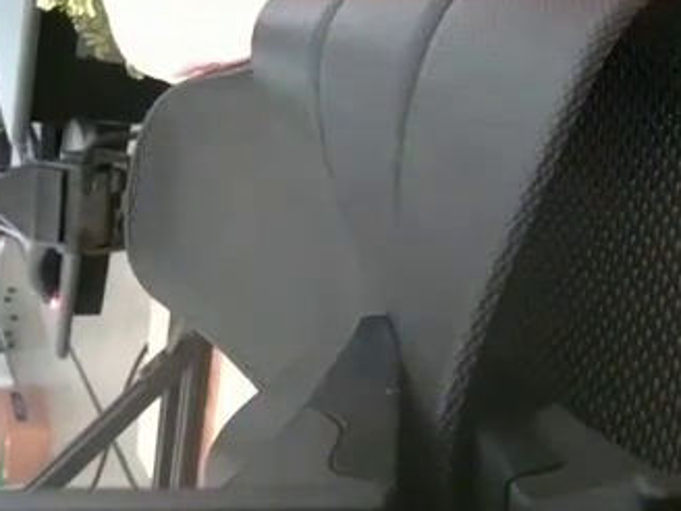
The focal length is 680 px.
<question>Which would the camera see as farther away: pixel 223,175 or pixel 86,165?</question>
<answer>Pixel 86,165.</answer>
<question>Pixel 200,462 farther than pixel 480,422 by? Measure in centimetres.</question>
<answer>About 64.0 centimetres further away.</answer>
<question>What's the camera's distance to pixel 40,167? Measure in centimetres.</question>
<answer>It's roughly 54.1 centimetres from the lens.</answer>
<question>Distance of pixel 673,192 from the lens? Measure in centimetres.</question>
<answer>Roughly 11.1 centimetres from the viewpoint.</answer>
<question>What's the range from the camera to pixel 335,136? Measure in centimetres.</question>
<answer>12.0 centimetres or so.</answer>
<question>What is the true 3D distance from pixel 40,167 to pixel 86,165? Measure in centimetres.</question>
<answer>Around 3.5 centimetres, point to point.</answer>
